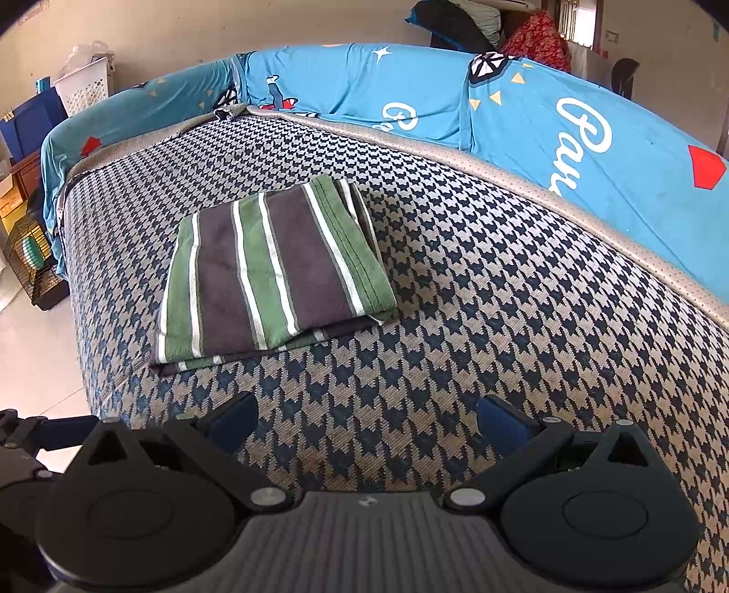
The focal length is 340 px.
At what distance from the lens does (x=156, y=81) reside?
579mm

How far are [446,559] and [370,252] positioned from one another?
0.235 meters

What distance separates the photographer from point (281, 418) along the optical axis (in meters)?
0.207

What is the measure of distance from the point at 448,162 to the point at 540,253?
214 millimetres

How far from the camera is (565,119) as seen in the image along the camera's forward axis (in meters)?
0.325

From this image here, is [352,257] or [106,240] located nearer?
[352,257]

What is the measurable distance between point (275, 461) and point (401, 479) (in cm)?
7.5

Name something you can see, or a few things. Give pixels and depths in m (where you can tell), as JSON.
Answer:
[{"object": "sofa", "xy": [501, 27]}, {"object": "white laundry basket", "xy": [86, 86]}, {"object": "wire cage", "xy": [32, 255]}, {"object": "blue printed cover", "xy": [501, 105], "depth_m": 0.377}]

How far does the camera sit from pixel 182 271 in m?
0.275

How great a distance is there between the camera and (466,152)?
431 millimetres

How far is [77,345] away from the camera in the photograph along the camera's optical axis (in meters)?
0.273

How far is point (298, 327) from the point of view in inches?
9.15

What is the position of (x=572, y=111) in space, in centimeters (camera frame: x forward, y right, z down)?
(31.5, 26.2, -26.1)

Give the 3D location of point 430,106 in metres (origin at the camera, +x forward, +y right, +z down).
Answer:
(0.452, 0.100, -0.329)

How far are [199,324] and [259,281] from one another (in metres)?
0.059

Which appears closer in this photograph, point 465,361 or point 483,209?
point 465,361

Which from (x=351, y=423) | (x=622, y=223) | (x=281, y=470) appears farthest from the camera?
(x=622, y=223)

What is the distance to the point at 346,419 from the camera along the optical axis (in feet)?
0.676
